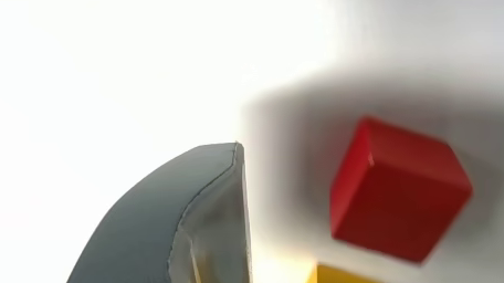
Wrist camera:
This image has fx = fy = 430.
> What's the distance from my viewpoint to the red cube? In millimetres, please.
As far as I can tell, the red cube is 159 millimetres from the camera.
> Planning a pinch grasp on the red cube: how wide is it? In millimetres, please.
To grasp the red cube, the gripper must open about 51 millimetres.
